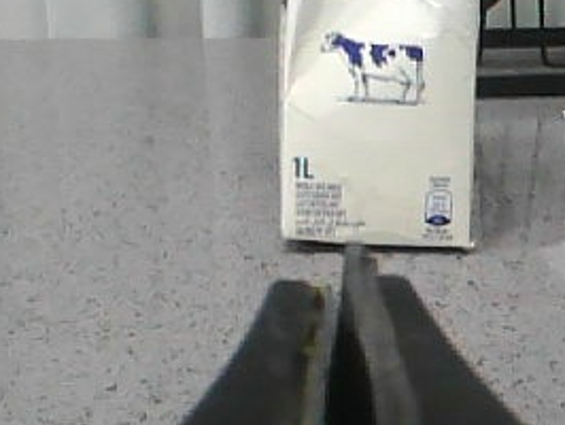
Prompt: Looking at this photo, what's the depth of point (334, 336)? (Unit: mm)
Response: 109mm

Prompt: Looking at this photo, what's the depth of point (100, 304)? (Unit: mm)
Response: 385mm

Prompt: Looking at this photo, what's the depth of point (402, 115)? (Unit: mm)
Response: 385mm

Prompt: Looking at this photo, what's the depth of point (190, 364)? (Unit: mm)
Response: 342mm

